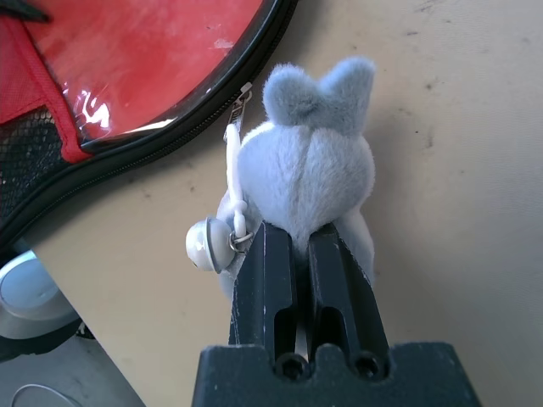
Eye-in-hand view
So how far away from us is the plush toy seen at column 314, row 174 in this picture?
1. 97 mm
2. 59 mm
1.
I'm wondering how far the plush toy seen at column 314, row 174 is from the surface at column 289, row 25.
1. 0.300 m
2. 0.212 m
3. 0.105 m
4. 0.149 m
3.
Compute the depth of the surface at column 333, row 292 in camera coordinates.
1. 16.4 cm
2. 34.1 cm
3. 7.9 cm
3.
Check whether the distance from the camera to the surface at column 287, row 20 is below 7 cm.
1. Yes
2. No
2.
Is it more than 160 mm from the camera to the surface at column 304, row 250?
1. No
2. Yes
1.
